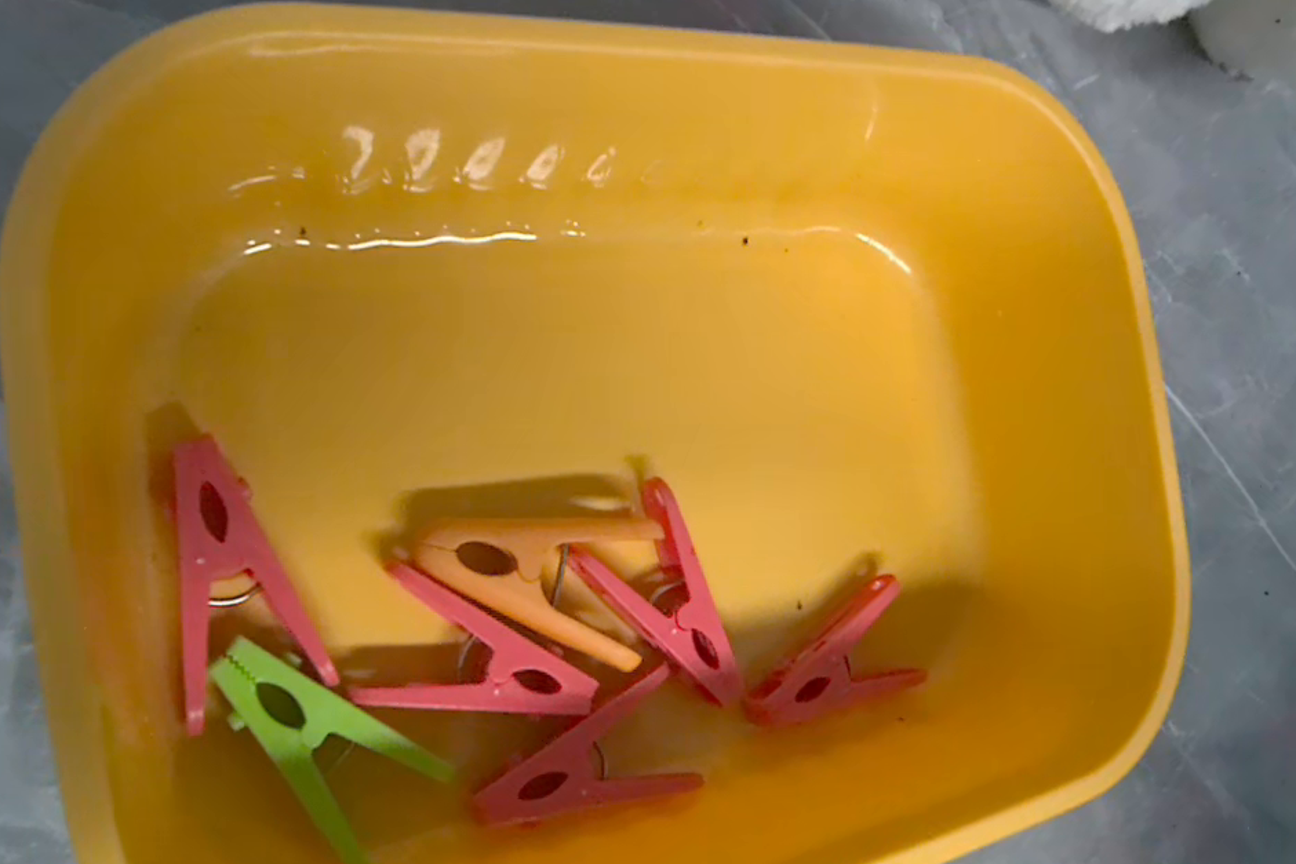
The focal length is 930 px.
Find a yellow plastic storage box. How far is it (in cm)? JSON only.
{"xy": [1034, 531], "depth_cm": 26.3}
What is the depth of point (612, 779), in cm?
22.4
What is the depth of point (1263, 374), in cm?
36.5
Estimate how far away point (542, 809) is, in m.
0.213
